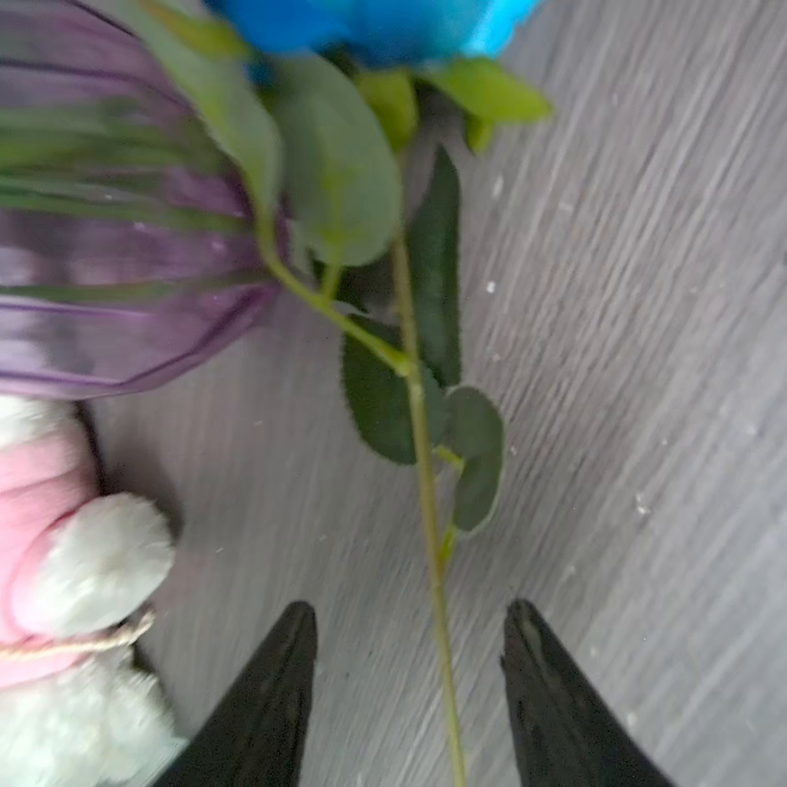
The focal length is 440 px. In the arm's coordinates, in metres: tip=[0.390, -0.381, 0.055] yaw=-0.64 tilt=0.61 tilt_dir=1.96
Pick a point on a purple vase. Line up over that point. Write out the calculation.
Purple vase: at (31, 291)
Going straight down, the gripper lands at: (466, 548)
Offset right in the image ≈ -0.068 m
Offset up in the image ≈ 0.068 m
Image right, in the arm's axes = (cos(yaw), sin(yaw)) = (cos(-0.64), sin(-0.64)) = (0.802, -0.597)
Image up, in the arm's axes = (-sin(yaw), cos(yaw)) = (0.597, 0.802)
Move = offset right × image right + offset up × image up = -0.068 × (0.802, -0.597) + 0.068 × (0.597, 0.802) = (-0.014, 0.095) m
New position = tip + move = (0.390, -0.381) + (-0.014, 0.095) = (0.376, -0.286) m
Length of the move = √((-0.014)² + 0.095²) = 0.096 m
Already lined up (within 0.02 m)? 0.096 ≥ 0.02, so no
